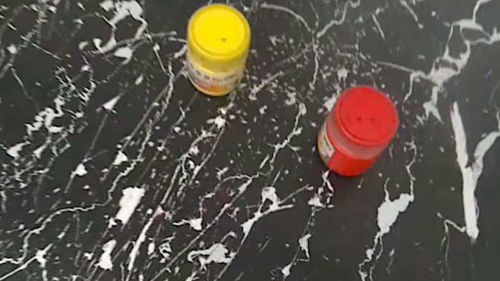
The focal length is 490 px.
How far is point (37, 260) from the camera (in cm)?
23.9
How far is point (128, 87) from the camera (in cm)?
27.7
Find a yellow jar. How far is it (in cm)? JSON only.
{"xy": [219, 29], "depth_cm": 25.5}
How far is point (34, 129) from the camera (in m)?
0.262
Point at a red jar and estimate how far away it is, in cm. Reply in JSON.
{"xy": [359, 128], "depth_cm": 24.4}
